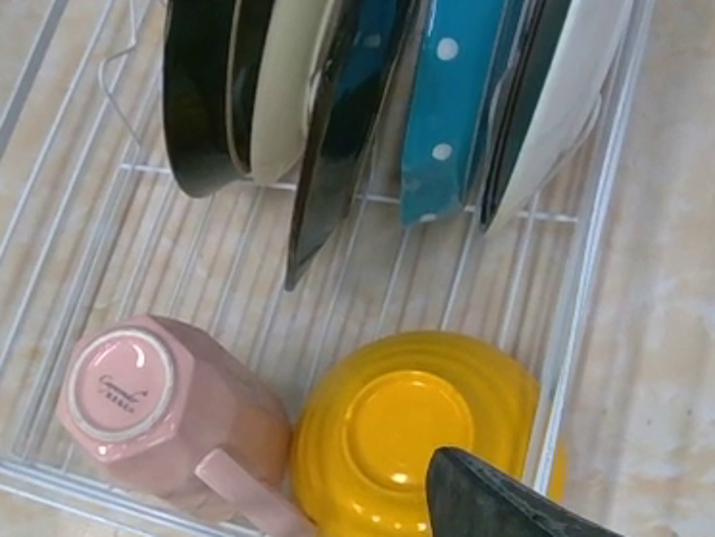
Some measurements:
Input: The point at [621, 518] is how far from the camera?
A: 71cm
B: 129cm
C: 40cm
Output: C
Input: Camera-to-point at [406, 495] range?
A: 35cm
B: 60cm
Output: A
Input: Please tell me the depth of the point at [706, 39] as seen from the camera.
A: 50cm
B: 98cm
Output: A
Input: Tell me the distance between the camera and the point at [439, 49].
A: 21cm
B: 32cm
C: 14cm
Output: B
Input: Of the point at [200, 270] and the point at [118, 337], which one is farther from the camera?
A: the point at [118, 337]
B: the point at [200, 270]
Output: B
Input: I need the actual distance from the point at [200, 270] to the point at [406, 495], not the on-screen one.
A: 21cm
B: 83cm
C: 42cm
D: 11cm
Output: A
Input: What's the depth of the point at [441, 435] in this frame?
A: 35cm
B: 11cm
C: 20cm
Output: A
